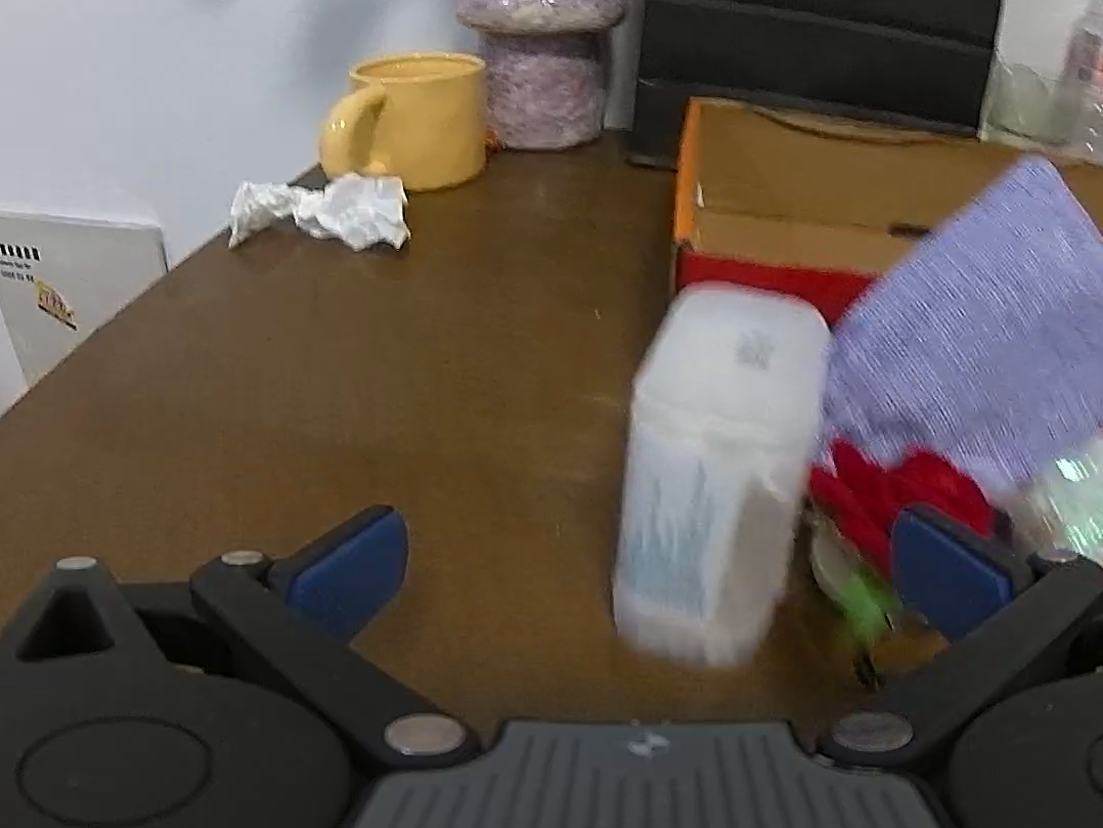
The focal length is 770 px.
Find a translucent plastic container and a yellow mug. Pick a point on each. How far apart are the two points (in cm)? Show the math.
Translucent plastic container: pixel (732, 379), depth ~ 17.8 cm
Yellow mug: pixel (412, 116), depth ~ 46.7 cm
Offset in the image plane ~ 22.7 cm
Depth offset = 46.7 - 17.8 = 28.9 cm
Straight-line distance = sqrt(offset in the image plane**2 + depth offset**2) = sqrt(22.7**2 + 28.9**2) = 36.7 cm
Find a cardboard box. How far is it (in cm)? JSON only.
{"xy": [788, 203], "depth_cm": 48.5}
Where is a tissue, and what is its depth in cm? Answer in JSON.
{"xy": [361, 212], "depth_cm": 42.0}
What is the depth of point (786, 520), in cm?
17.8
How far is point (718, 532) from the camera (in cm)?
17.0
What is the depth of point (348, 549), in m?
0.116
